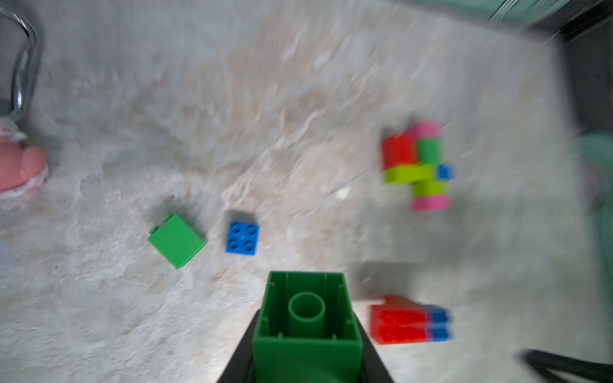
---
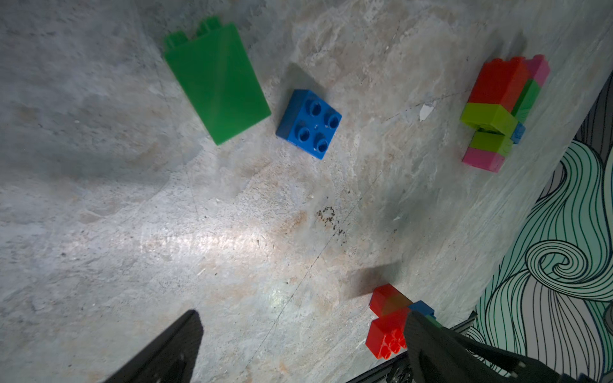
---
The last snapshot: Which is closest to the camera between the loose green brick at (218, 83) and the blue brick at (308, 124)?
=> the loose green brick
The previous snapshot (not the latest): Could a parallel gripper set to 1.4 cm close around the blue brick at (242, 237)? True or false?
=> false
